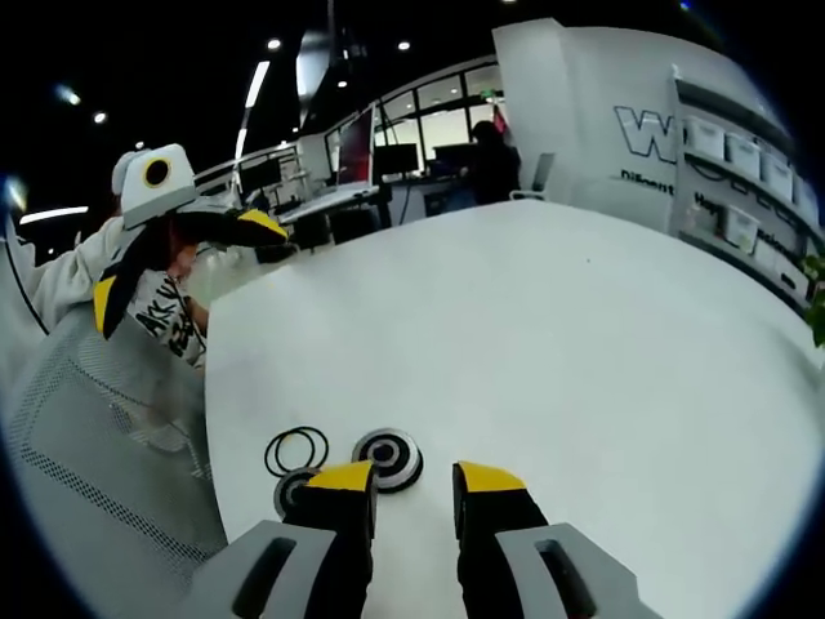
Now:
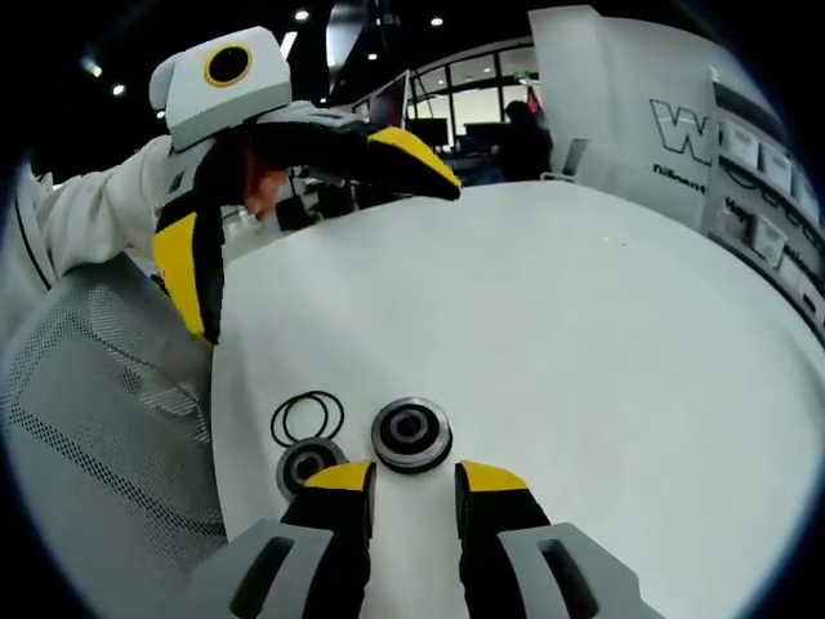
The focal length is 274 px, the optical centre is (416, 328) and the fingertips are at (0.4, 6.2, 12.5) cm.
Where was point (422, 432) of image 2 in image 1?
[394, 458]
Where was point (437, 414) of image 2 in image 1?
[408, 442]
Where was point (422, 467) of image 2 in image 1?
[397, 487]
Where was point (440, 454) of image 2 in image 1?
[411, 476]
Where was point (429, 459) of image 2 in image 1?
[402, 480]
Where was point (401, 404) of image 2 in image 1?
[377, 434]
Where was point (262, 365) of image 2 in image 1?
[251, 403]
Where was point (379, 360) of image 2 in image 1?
[357, 394]
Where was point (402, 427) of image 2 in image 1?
[378, 454]
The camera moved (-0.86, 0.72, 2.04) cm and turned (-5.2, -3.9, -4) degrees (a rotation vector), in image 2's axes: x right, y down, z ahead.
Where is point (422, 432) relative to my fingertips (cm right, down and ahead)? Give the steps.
Match in image 1: (394, 458)
Lens distortion: too large to triangulate
Depth ≈ 13.4 cm
Right of the camera ≈ 0.3 cm
Down from the camera ≈ 5.4 cm
Offset = (right, down, depth) − fingertips = (0.3, 5.4, 13.4) − (0.4, 6.2, 12.5) = (-0.1, -0.8, 0.9) cm
Between the fingers? maybe
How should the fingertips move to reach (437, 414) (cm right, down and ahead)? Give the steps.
Match in image 1: (408, 442)
Lens distortion: too large to triangulate
Depth ≈ 14.2 cm
Right of the camera ≈ 1.2 cm
Down from the camera ≈ 4.7 cm
Offset = (right, down, depth) − fingertips = (1.2, 4.7, 14.2) − (0.4, 6.2, 12.5) = (0.8, -1.5, 1.7) cm
Between the fingers? no
